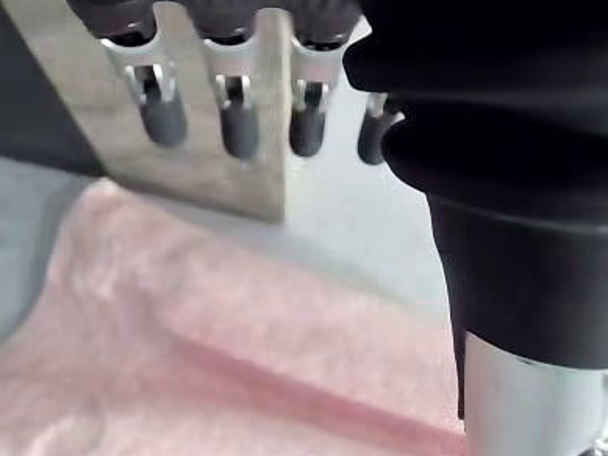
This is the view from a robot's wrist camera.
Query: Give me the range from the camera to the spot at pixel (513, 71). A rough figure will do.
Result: 5 centimetres
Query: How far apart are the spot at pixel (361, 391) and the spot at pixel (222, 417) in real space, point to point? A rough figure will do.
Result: 8 centimetres
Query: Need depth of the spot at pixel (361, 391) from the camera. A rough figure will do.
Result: 27 centimetres
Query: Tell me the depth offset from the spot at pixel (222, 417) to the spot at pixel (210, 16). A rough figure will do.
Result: -16 centimetres
